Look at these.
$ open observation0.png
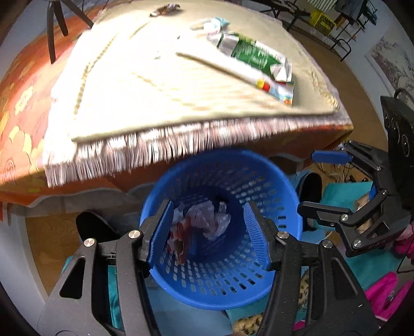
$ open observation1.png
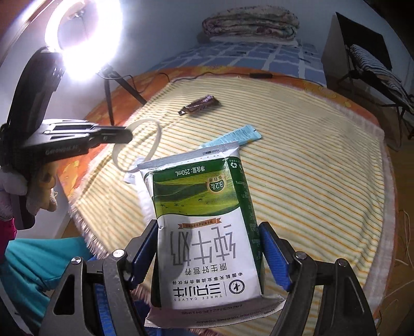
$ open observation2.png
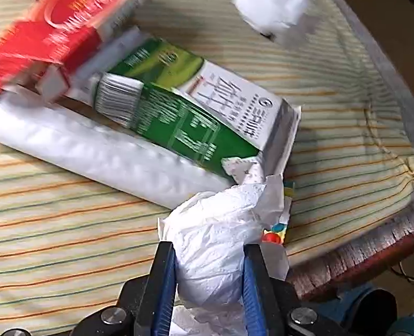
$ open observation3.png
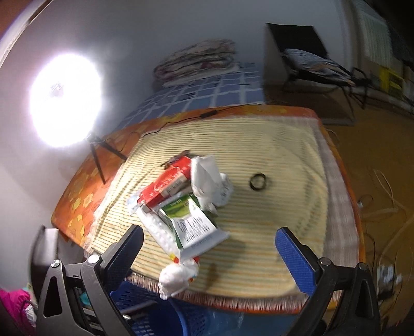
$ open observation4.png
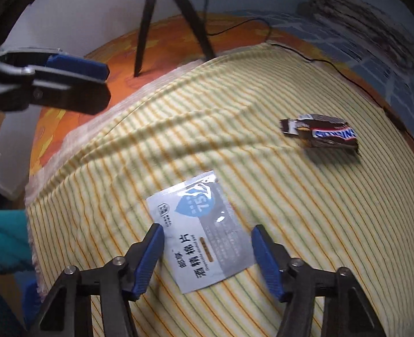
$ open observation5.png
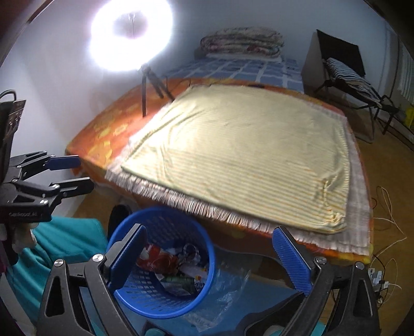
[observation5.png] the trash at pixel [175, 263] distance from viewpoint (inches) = 18.6
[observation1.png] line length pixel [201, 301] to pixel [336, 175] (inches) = 9.9
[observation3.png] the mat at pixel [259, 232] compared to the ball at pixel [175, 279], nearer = ball
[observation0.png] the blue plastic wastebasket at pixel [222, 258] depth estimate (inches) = 14.2
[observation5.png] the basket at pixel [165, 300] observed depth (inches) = 13.7
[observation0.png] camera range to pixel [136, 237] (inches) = 2.8
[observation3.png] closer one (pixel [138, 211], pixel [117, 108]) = pixel [138, 211]
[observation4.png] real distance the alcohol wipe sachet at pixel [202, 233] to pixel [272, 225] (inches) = 2.1
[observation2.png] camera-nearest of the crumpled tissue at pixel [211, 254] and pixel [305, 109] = crumpled tissue at pixel [211, 254]
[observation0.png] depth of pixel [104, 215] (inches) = 15.5
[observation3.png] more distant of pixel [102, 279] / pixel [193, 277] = pixel [193, 277]
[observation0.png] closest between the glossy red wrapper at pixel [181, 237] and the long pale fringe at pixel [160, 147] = long pale fringe
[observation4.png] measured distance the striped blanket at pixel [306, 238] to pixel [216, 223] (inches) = 2.8
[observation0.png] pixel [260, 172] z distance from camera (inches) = 10.4
